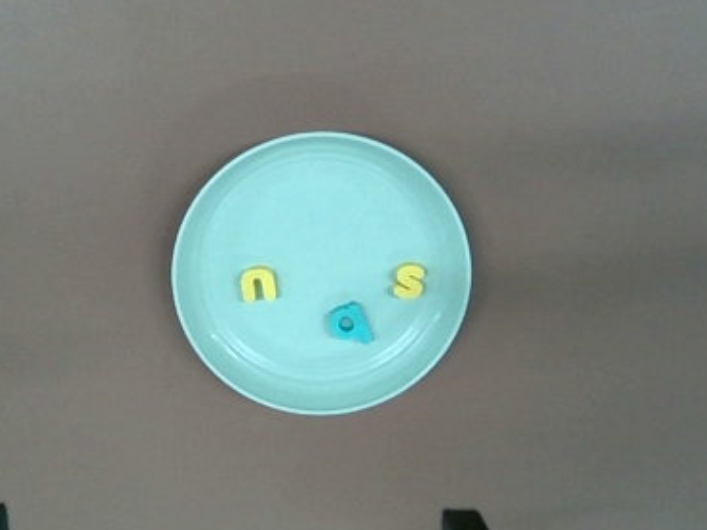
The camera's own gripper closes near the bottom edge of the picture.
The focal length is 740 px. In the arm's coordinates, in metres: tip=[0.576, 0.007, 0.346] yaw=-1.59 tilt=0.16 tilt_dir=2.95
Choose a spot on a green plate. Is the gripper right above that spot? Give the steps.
Green plate: at (236, 208)
Spot straight below the gripper: (272, 209)
Error right in the picture ≈ -0.024 m
Error up in the picture ≈ 0.002 m
Picture right, in the arm's axes = (cos(yaw), sin(yaw)) = (cos(-1.59), sin(-1.59)) = (-0.019, -1.000)
Picture up, in the arm's axes = (-sin(yaw), cos(yaw)) = (1.000, -0.019)
Move = error right × picture right + error up × picture up = -0.024 × (-0.019, -1.000) + 0.002 × (1.000, -0.019) = (0.002, 0.024) m
Goal = tip + move = (0.576, 0.007) + (0.002, 0.024) = (0.578, 0.031) m
Distance to move = √(0.002² + 0.024²) = 0.024 m
Lined up (within 0.02 m)? 0.024 ≥ 0.02, so no
